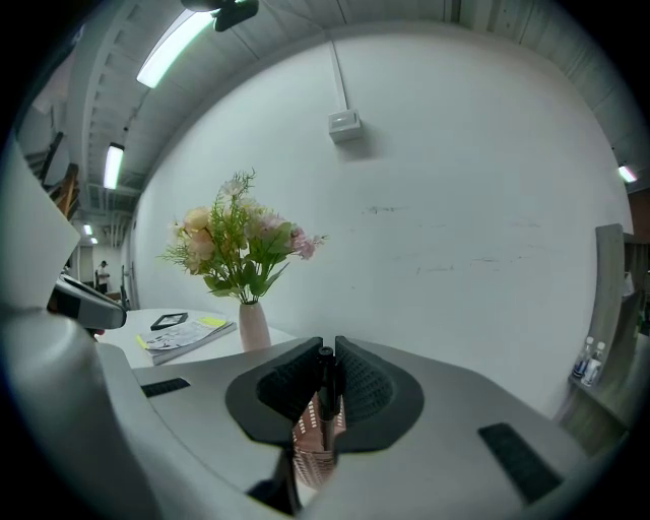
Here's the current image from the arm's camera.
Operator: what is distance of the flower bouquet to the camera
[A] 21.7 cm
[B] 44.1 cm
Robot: [A] 21.7 cm
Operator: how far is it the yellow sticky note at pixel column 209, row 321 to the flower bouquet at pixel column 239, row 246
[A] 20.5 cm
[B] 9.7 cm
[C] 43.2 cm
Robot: [C] 43.2 cm
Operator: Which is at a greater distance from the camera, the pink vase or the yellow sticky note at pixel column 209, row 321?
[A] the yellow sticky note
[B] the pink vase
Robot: [A] the yellow sticky note
